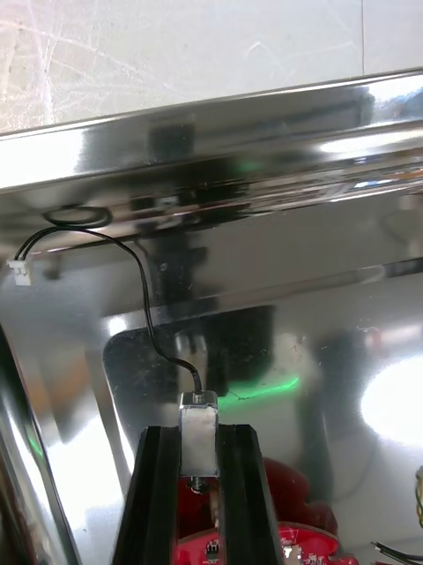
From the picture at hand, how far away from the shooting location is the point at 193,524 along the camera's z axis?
0.430 ft

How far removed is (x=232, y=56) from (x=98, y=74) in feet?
0.13

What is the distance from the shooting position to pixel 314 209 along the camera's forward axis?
11.0 centimetres

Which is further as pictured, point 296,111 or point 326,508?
point 326,508

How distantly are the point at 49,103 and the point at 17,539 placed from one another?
0.14m

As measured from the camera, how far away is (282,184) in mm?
100

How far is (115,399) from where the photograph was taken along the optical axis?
11.8 cm

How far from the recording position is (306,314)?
0.387 ft

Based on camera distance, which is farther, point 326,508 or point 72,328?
point 326,508

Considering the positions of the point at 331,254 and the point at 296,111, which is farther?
the point at 331,254

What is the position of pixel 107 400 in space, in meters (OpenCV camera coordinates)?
(-0.033, 0.043, 0.118)

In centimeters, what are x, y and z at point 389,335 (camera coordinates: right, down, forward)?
(6.6, 2.2, 12.3)

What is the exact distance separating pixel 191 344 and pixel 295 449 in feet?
0.20

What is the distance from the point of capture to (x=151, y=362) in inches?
4.58

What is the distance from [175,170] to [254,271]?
1.86 inches

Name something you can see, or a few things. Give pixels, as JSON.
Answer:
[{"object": "thin black cable", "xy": [144, 291]}]

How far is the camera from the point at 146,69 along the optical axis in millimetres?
98

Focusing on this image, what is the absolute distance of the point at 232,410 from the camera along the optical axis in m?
0.12
